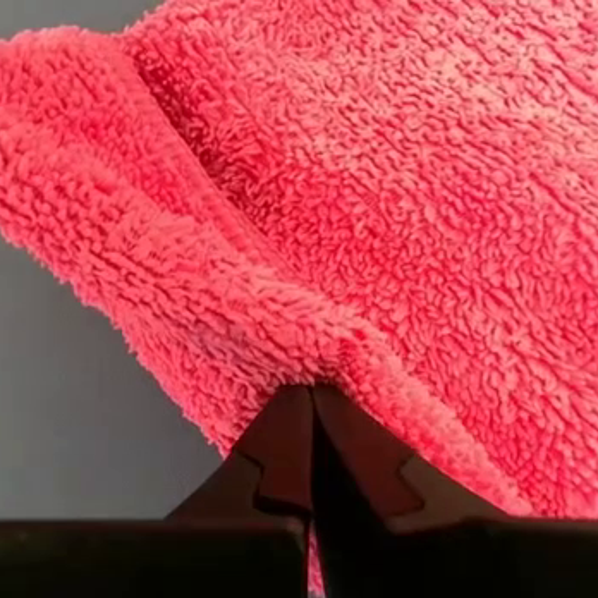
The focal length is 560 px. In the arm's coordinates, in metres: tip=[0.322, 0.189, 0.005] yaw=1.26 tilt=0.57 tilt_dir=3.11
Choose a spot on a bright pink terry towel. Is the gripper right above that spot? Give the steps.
Bright pink terry towel: at (430, 203)
Where the gripper would land: (303, 407)
Offset right in the picture ≈ 0.029 m
Offset up in the picture ≈ 0.044 m
Picture right, in the arm's axes = (cos(yaw), sin(yaw)) = (cos(1.26), sin(1.26)) = (0.306, 0.952)
Picture up, in the arm's axes = (-sin(yaw), cos(yaw)) = (-0.952, 0.306)
Move = offset right × picture right + offset up × picture up = 0.029 × (0.306, 0.952) + 0.044 × (-0.952, 0.306) = (-0.033, 0.041) m
New position = tip + move = (0.322, 0.189) + (-0.033, 0.041) = (0.289, 0.230) m
Distance to move = √((-0.033)² + 0.041²) = 0.053 m
Lined up (within 0.02 m)? 0.053 ≥ 0.02, so no
